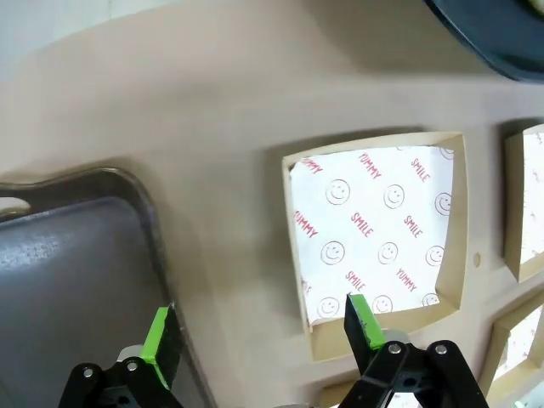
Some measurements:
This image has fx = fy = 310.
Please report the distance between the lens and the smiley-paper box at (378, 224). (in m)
I'd say 0.221 meters.
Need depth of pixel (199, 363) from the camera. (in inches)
I'd estimate 8.9 inches.
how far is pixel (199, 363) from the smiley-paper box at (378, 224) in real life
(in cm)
It comes to 17.9 centimeters.
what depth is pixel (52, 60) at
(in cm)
It's roughly 16.7 centimeters from the lens.
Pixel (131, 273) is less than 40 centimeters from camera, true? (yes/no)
Yes
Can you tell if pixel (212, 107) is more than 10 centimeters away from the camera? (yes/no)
Yes
